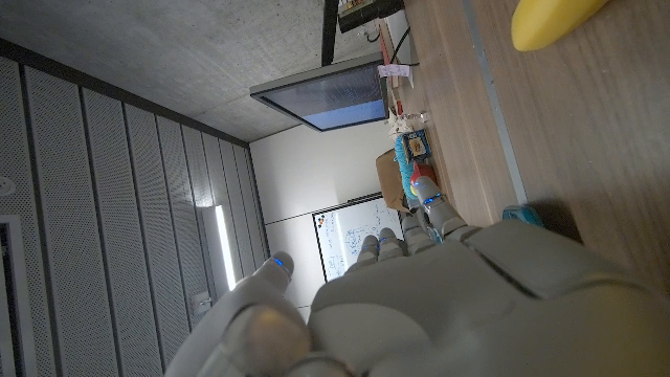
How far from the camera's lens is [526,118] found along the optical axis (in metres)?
0.209

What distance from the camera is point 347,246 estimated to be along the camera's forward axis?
207.2 centimetres

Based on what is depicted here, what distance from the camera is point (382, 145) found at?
2.252 meters

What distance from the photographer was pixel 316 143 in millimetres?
2439

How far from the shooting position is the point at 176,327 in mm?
1411

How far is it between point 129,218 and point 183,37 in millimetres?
947

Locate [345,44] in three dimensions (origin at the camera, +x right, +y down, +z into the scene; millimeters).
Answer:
(68, -980, 1589)

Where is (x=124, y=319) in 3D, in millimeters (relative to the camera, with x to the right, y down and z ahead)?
(-1070, 555, 1171)

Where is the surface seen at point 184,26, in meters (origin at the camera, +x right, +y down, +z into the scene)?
(-0.731, -0.770, 1.121)

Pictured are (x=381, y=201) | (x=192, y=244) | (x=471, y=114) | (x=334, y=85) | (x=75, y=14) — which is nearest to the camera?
(x=471, y=114)

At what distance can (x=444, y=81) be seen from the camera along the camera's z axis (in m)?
0.400

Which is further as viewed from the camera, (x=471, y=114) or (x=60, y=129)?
(x=60, y=129)

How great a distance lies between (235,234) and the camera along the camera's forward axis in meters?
2.107

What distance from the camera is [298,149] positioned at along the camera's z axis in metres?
2.494

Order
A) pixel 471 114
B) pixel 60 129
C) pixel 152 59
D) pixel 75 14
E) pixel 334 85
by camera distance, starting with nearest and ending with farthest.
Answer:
pixel 471 114
pixel 334 85
pixel 75 14
pixel 60 129
pixel 152 59

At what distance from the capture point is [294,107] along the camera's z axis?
0.788 metres

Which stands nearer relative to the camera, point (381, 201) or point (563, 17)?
point (563, 17)

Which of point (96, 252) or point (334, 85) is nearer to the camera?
point (334, 85)

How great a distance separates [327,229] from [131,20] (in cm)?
170.1

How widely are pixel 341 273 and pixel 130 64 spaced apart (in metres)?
1.910

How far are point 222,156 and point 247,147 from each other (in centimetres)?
47.1

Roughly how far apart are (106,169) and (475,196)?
171.7 centimetres

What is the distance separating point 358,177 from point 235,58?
4.467 feet
